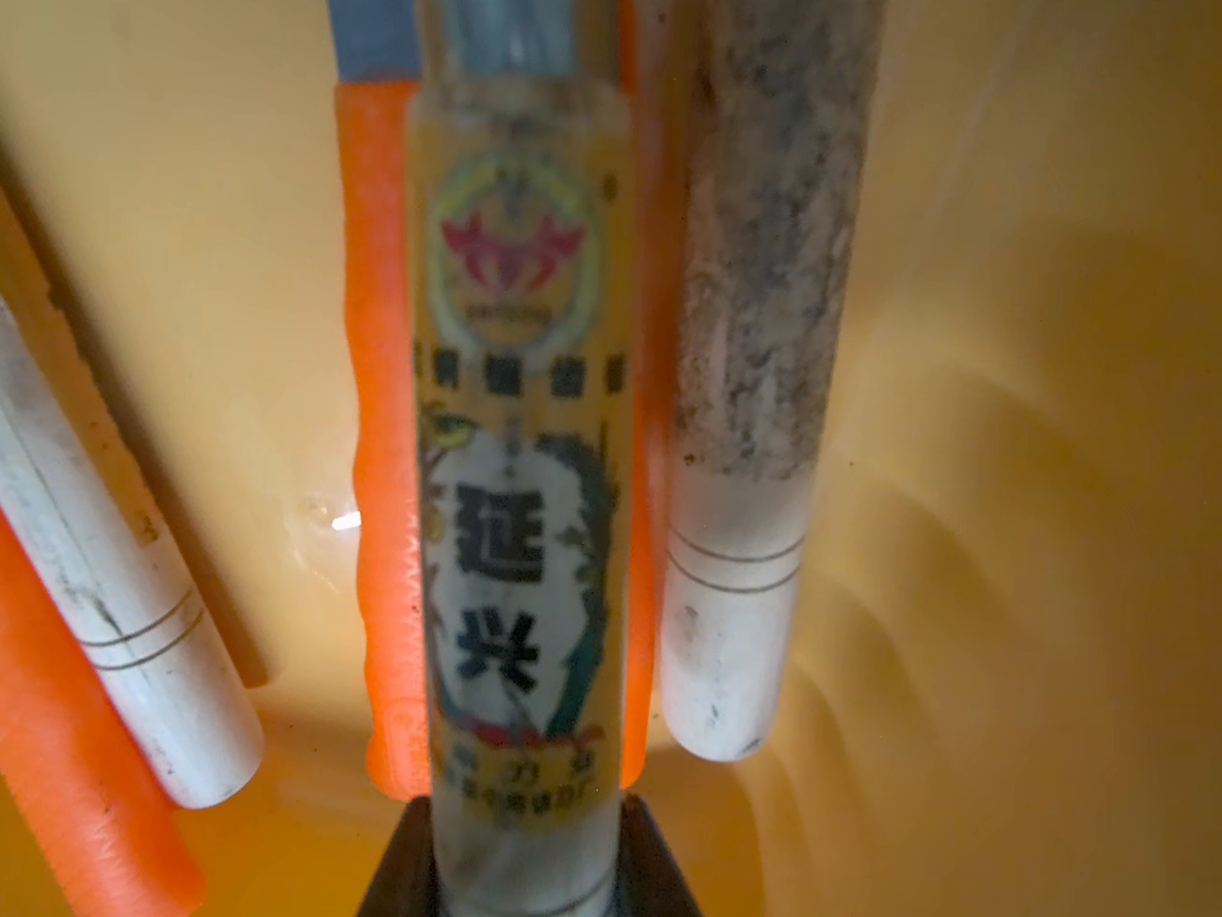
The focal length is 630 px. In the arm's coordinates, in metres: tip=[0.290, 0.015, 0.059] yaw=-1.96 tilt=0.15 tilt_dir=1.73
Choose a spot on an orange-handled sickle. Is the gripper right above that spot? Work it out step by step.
Orange-handled sickle: pixel (98, 815)
Going straight down, the gripper lands at: (552, 598)
Gap right in the image ≈ -0.091 m
Gap up in the image ≈ -0.035 m
Image right, in the arm's axes = (cos(yaw), sin(yaw)) = (cos(-1.96), sin(-1.96)) = (-0.379, -0.925)
Image up, in the arm's axes = (-sin(yaw), cos(yaw)) = (0.925, -0.379)
Move = gap right × image right + gap up × image up = -0.091 × (-0.379, -0.925) + (-0.035) × (0.925, -0.379) = (0.002, 0.097) m
New position = tip + move = (0.290, 0.015) + (0.002, 0.097) = (0.292, 0.112) m
Distance to move = √(0.002² + 0.097²) = 0.097 m
Lined up (within 0.02 m)? 0.097 ≥ 0.02, so no
